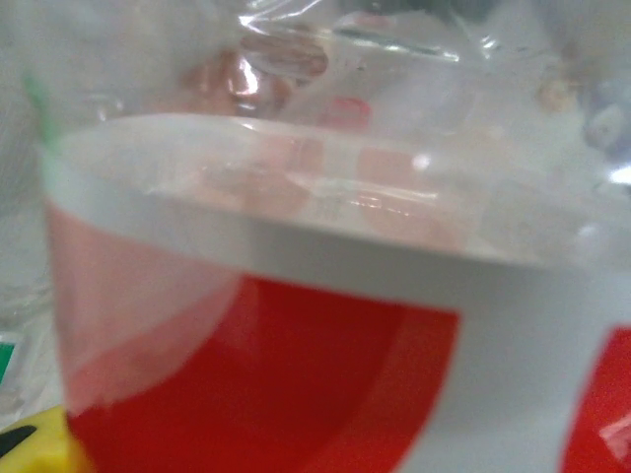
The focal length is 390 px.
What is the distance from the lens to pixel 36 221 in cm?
21.9

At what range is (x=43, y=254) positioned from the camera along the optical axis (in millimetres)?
219

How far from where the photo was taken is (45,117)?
0.747 ft

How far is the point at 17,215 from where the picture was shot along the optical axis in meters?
0.216

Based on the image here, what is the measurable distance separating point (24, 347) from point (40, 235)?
6.2cm

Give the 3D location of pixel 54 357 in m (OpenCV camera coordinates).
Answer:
(-0.142, 0.066, 0.213)

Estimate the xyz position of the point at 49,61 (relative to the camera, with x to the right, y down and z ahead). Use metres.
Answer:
(-0.156, -0.106, 0.230)

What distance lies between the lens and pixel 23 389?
0.673ft

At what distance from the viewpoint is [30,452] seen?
2.19 inches

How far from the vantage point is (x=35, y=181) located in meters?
0.222

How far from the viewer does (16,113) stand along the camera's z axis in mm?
223

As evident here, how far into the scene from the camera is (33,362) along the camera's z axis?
209 mm

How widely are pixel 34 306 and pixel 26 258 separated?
2.7 centimetres

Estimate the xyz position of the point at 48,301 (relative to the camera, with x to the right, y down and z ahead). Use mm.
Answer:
(-147, 36, 216)
